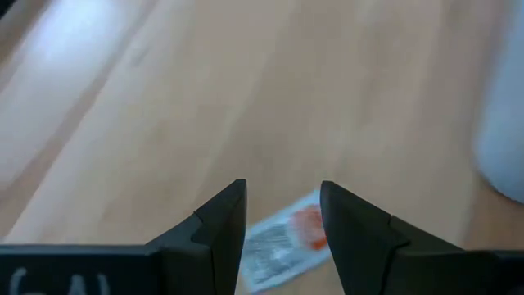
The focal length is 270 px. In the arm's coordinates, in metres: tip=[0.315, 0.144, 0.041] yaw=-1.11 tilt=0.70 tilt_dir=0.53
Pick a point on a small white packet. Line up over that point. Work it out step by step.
Small white packet: at (286, 249)
Where the gripper would land: (286, 208)
Error right in the picture ≈ -0.001 m
Error up in the picture ≈ -0.022 m
Picture right, in the arm's axes = (cos(yaw), sin(yaw)) = (cos(-1.11), sin(-1.11)) = (0.445, -0.896)
Picture up, in the arm's axes = (-sin(yaw), cos(yaw)) = (0.896, 0.445)
Move = error right · picture right + error up · picture up = -0.001 · (0.445, -0.896) + (-0.022) · (0.896, 0.445) = (-0.020, -0.009) m
Goal = tip + move = (0.315, 0.144) + (-0.020, -0.009) = (0.295, 0.135) m
Distance to move = √((-0.020)² + (-0.009)²) = 0.022 m
Lined up to begin with (within 0.02 m)? 0.022 ≥ 0.02, so no
